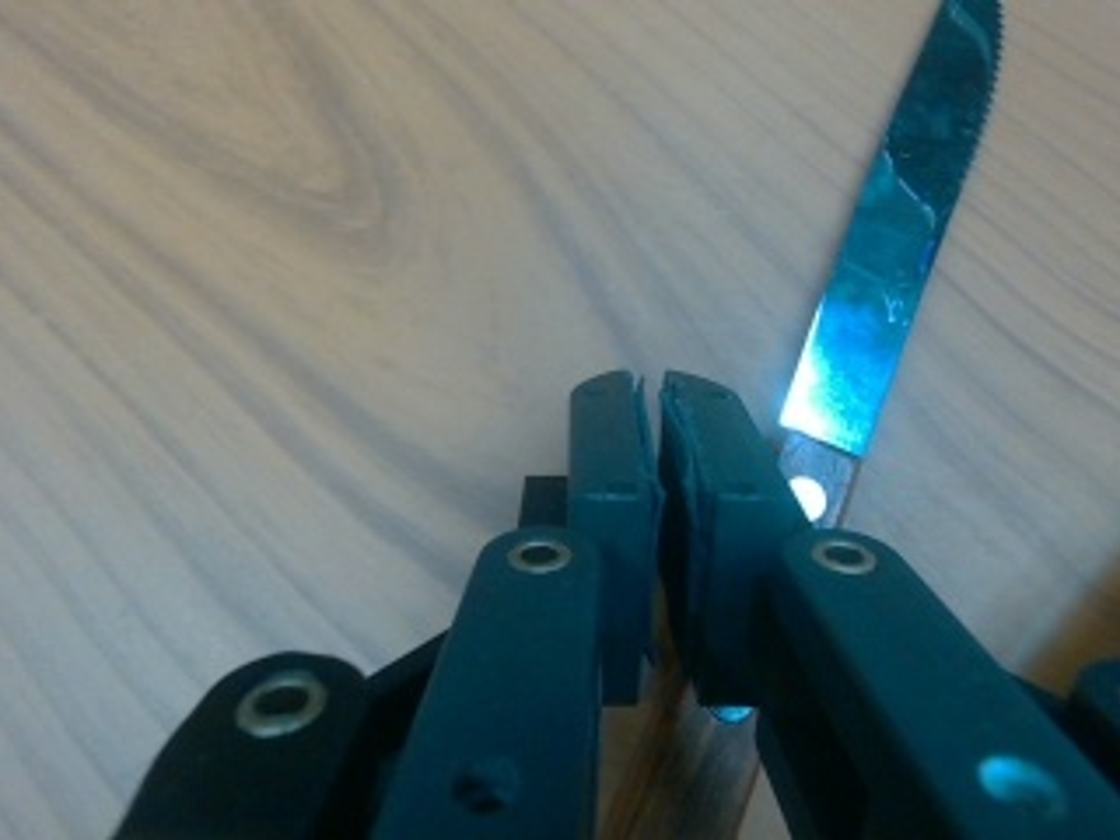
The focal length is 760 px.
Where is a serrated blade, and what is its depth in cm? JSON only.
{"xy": [929, 141], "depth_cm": 12.9}
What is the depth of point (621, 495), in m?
0.075
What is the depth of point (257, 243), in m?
0.122
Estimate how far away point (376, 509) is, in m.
0.110
